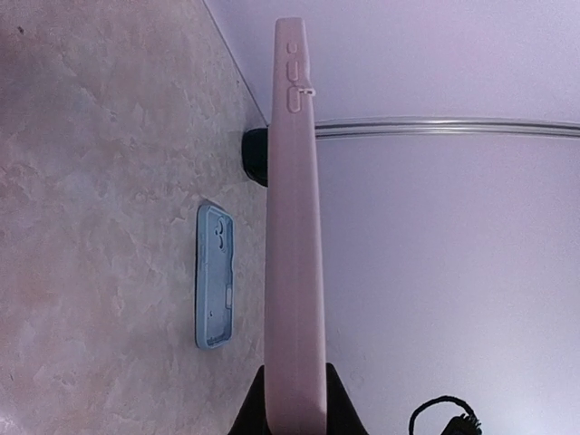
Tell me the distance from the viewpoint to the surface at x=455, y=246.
roughly 595 mm
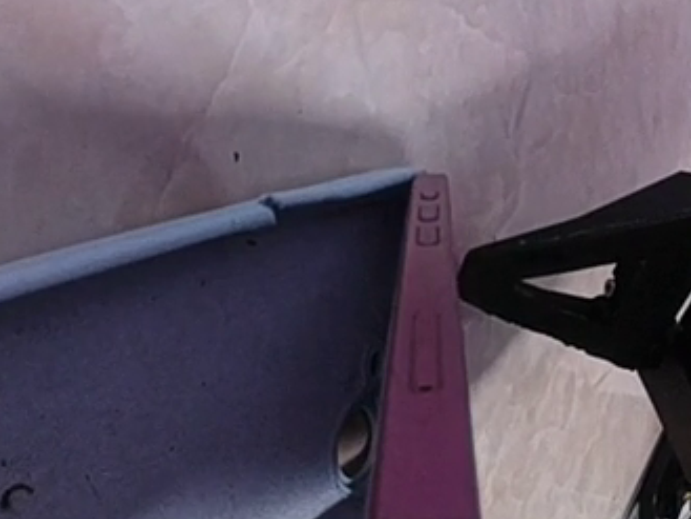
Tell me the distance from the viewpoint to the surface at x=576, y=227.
roughly 195 mm
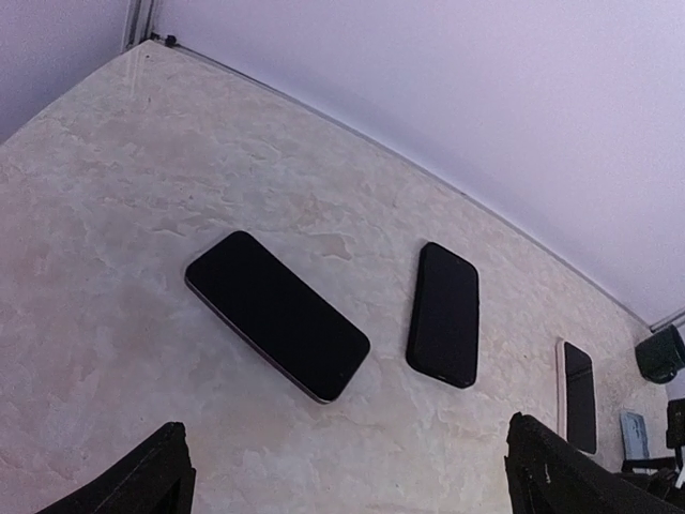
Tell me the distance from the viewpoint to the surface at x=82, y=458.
roughly 168 mm
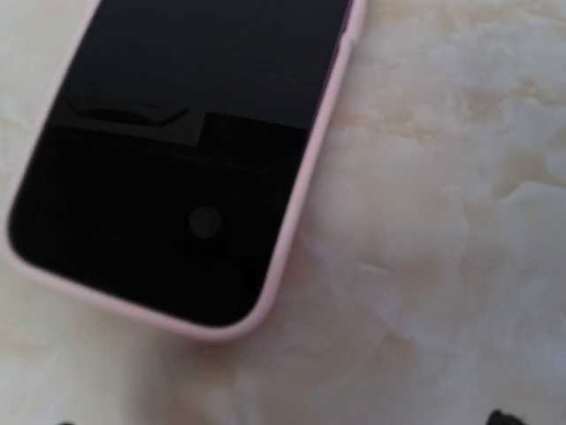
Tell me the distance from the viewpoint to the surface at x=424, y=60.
roughly 131 mm
